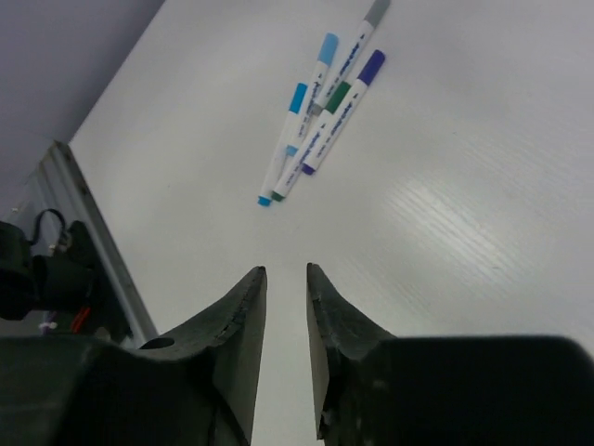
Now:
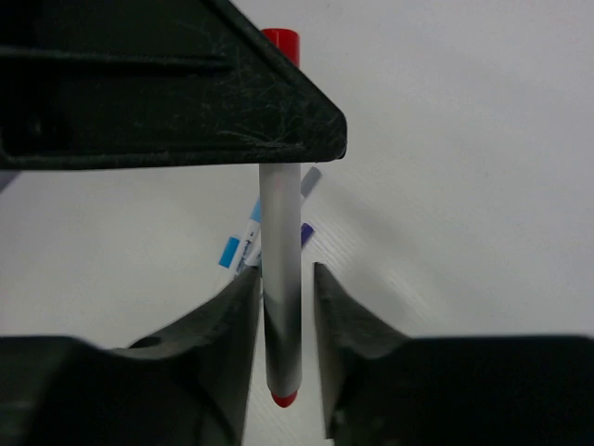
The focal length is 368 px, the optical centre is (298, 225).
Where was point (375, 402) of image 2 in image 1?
on the gripper
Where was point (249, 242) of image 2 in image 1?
[317, 84]
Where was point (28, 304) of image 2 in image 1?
[125, 189]
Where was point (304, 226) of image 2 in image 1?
[375, 55]
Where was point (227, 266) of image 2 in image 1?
[297, 111]
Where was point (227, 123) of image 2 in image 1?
moved
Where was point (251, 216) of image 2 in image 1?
[319, 57]
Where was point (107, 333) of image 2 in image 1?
[192, 198]
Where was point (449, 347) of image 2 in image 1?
on the gripper
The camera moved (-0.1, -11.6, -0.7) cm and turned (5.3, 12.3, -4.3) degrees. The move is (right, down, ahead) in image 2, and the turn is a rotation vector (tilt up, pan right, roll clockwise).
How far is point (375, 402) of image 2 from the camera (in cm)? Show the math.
In image 1: it moves with the camera, so can't triangulate
Estimated depth ≈ 4.4 cm
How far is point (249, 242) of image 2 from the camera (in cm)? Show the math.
In image 1: (317, 84)
Lens distortion: small
With the camera's turn undone = (317, 84) rotated by (-5.3, -12.3, 4.3) degrees = (247, 120)
Shift in y = 120 − 242 = -122 px
Pixels from centre = 120 − 225 = -105 px
Depth = (focal length × move down − pixels from centre × move ahead) ÷ shift = (368 × (-11.6) − (-105) × (-0.7)) ÷ (-122) = (-4268.8 − 73.5) ÷ (-122) = -4342.3 ÷ (-122) = 35.6 cm
